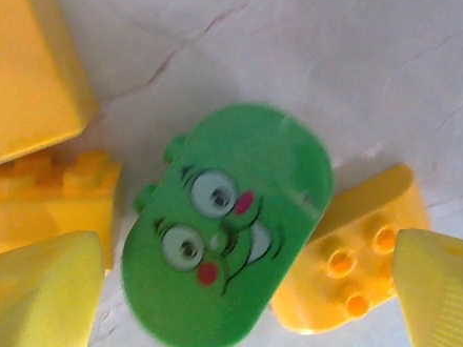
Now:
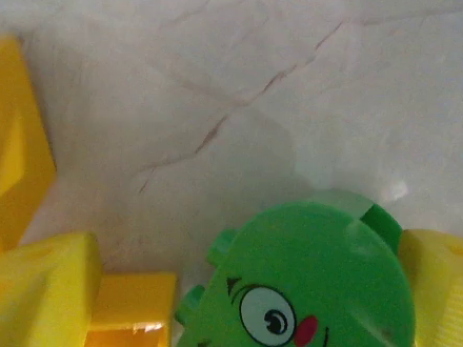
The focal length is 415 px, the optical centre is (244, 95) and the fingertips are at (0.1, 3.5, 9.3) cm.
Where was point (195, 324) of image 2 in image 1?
[151, 208]
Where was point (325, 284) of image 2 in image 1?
[262, 164]
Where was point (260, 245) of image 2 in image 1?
[210, 139]
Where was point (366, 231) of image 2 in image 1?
[295, 123]
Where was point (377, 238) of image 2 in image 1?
[304, 127]
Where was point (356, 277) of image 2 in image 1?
[286, 156]
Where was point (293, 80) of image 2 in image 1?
[230, 22]
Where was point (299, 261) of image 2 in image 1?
[242, 148]
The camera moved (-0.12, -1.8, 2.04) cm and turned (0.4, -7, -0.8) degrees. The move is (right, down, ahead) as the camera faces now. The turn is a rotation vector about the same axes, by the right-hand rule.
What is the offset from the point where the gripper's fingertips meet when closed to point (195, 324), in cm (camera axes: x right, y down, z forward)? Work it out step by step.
Match in image 1: (151, 208)
Lens distortion: small
Corrected for the turn = (151, 208) rotated by (-0.4, 7, 0.8) degrees = (201, 208)
Disparity in y = 208 - 324 = -116 px
Pixels from centre = 208 - 95 = 113 px
Depth = (focal length * move down - pixels from centre * move ahead) / disparity = (415 * (-1.8) - 113 * 2.04) / (-116) = (-747 - 230.52) / (-116) = -977.52 / (-116) = 8.4 cm
Right of the camera = (x - centre x) * depth / focal length = (195 - 244) * 8.4 / 415 = -1.0 cm
Down from the camera = (y - centre y) * depth / focal length = (324 - 95) * 8.4 / 415 = 4.6 cm
From the fingertips = (right, down, depth) - fingertips = (-1.0, 4.6, 8.4) - (0.1, 3.5, 9.3) = (-1.1, 1.1, -0.9) cm
Between the fingers? yes
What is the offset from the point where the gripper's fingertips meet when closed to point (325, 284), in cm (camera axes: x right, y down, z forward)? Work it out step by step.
Match in image 1: (262, 164)
Lens distortion: small
Corrected for the turn = (262, 164) rotated by (-0.4, 7, 0.8) degrees = (312, 168)
Disparity in y = 168 - 284 = -116 px
Pixels from centre = 168 - 95 = 73 px
Depth = (focal length * move down - pixels from centre * move ahead) / disparity = (415 * (-1.8) - 73 * 2.04) / (-116) = (-747 - 148.92) / (-116) = -895.92 / (-116) = 7.7 cm
Right of the camera = (x - centre x) * depth / focal length = (325 - 244) * 7.7 / 415 = 1.5 cm
Down from the camera = (y - centre y) * depth / focal length = (284 - 95) * 7.7 / 415 = 3.5 cm
From the fingertips = (right, down, depth) - fingertips = (1.5, 3.5, 7.7) - (0.1, 3.5, 9.3) = (1.4, 0.0, -1.6) cm
Between the fingers? yes
